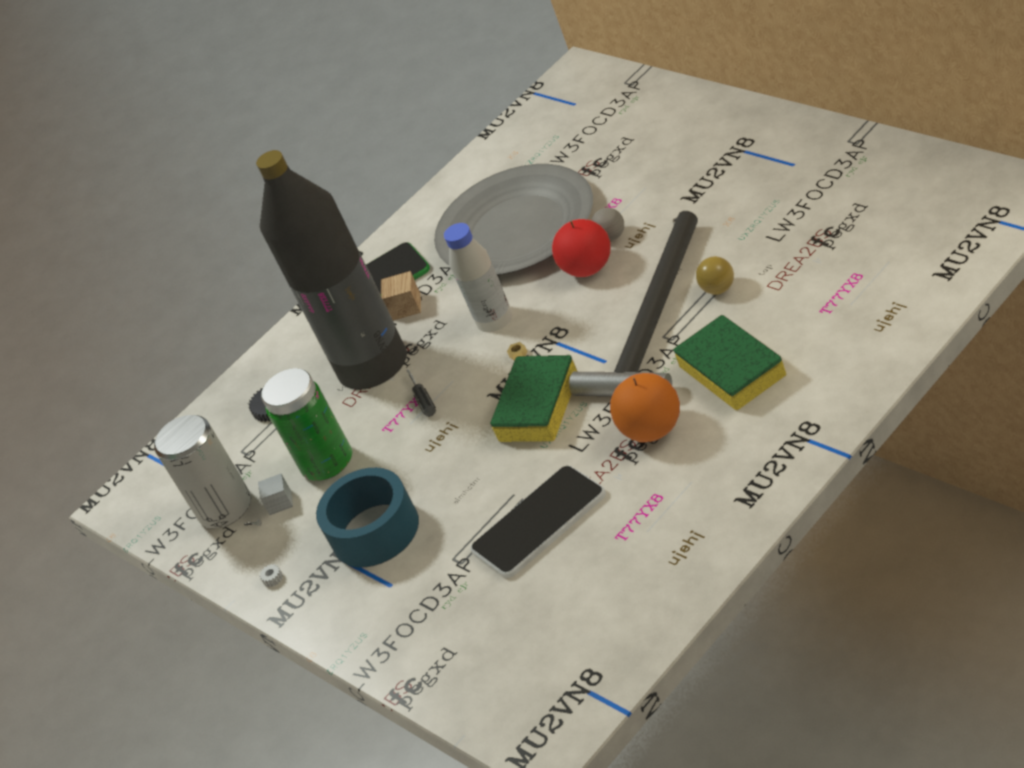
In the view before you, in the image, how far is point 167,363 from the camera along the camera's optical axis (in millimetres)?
3597

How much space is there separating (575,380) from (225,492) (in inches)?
15.87

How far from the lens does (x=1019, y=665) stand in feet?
8.401

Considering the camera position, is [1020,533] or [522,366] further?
[1020,533]

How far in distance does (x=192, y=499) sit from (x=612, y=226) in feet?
1.907

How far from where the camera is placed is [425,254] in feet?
8.093

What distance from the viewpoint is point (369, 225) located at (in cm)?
370.3

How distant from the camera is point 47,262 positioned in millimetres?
3960

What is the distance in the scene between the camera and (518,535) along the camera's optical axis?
6.755 feet

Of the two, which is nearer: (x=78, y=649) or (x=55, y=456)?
(x=78, y=649)

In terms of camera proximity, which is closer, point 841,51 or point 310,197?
point 310,197

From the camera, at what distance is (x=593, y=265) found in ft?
7.557

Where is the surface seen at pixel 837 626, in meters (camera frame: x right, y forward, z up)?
(0.439, 2.697, -0.327)

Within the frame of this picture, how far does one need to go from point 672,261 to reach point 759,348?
0.203 metres

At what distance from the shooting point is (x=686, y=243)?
2.298 m

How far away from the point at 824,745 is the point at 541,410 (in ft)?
2.321

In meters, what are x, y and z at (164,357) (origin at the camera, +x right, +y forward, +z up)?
(-0.628, 3.613, 0.048)
